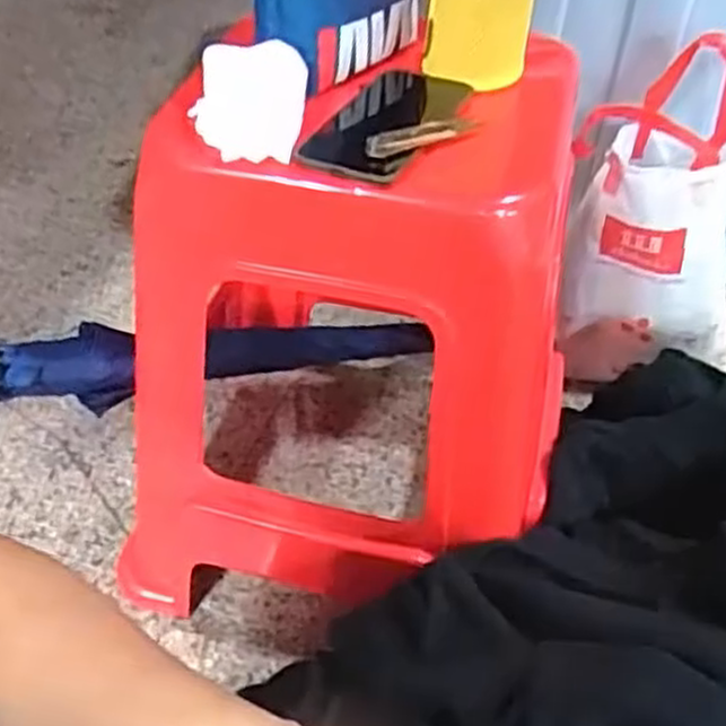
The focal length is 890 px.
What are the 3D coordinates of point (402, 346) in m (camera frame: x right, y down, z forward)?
(0.044, -0.020, 1.039)

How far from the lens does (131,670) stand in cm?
34.0

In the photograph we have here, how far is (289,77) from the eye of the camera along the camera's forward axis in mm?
614

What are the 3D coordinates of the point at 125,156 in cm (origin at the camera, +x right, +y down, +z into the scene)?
(-39.0, -33.9, 142.1)

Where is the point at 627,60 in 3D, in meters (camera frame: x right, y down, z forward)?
(0.316, -0.366, 1.098)

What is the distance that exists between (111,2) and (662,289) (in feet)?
4.354

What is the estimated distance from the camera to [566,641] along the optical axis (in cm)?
66.5

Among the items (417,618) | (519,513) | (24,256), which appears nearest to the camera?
(417,618)

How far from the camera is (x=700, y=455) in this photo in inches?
31.86

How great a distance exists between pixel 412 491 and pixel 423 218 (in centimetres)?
48.5

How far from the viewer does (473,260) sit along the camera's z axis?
63.1 centimetres

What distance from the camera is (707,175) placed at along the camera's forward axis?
923 millimetres

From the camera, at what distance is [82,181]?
1.407 m

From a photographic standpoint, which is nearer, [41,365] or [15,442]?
[41,365]

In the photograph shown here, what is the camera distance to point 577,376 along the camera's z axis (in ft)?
3.775

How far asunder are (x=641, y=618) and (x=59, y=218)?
1044 millimetres

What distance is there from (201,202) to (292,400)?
50.8cm

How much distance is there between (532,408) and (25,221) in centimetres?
94.2

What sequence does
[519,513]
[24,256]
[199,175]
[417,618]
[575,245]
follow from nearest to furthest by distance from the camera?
[199,175] < [417,618] < [519,513] < [575,245] < [24,256]

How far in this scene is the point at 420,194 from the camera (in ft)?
1.948

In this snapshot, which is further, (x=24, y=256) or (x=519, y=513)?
(x=24, y=256)

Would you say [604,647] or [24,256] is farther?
[24,256]

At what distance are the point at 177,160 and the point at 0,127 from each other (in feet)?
3.412
